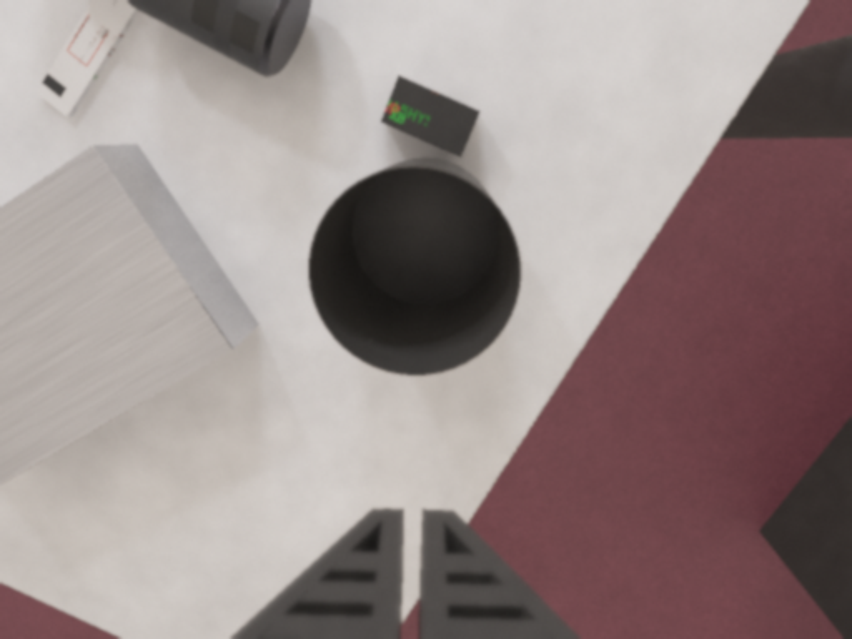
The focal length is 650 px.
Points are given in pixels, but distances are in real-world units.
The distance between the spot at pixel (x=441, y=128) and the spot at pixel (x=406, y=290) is 14 cm.
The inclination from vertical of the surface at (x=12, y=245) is 90 deg.
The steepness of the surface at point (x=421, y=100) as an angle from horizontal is 0 deg.
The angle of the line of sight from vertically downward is 16 deg.
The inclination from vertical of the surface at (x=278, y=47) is 1 deg.
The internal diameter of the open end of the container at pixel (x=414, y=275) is 12 cm.
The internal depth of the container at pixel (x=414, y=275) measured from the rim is 17 cm.
